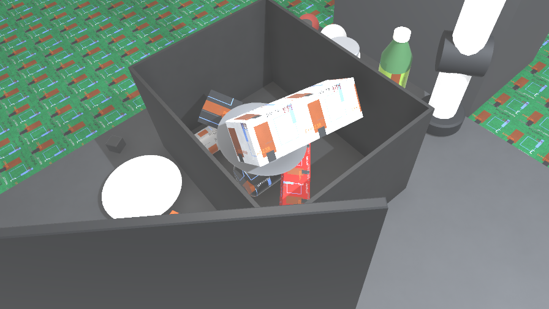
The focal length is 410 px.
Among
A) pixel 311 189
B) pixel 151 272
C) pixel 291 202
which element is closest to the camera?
pixel 151 272

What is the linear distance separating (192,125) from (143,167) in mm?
135

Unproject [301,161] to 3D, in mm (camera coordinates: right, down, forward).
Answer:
(45, 12, 697)

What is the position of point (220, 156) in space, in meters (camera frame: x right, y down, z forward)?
(-0.110, 0.003, 0.847)

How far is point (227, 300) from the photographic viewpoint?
37.7cm

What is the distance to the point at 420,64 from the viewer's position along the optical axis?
6.116ft

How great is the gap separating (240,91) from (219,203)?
12.03 inches

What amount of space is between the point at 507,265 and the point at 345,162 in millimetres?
326

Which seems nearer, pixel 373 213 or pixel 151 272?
pixel 373 213

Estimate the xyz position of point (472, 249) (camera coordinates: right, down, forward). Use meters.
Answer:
(0.336, 0.161, 0.700)

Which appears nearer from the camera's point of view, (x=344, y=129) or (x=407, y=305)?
(x=407, y=305)

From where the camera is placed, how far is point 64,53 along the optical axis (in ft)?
7.573

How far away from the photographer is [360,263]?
1.061ft

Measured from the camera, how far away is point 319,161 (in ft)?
2.703

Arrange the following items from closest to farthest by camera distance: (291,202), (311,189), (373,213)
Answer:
(373,213)
(291,202)
(311,189)

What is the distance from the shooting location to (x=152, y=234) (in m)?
0.264

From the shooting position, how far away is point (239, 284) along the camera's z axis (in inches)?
13.60

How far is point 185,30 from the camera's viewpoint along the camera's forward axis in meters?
2.367

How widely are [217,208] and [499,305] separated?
0.489 metres

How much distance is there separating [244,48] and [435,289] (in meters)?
0.568

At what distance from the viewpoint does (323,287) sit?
0.363 meters

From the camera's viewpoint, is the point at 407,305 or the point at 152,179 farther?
the point at 152,179

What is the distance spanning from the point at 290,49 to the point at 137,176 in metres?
0.399
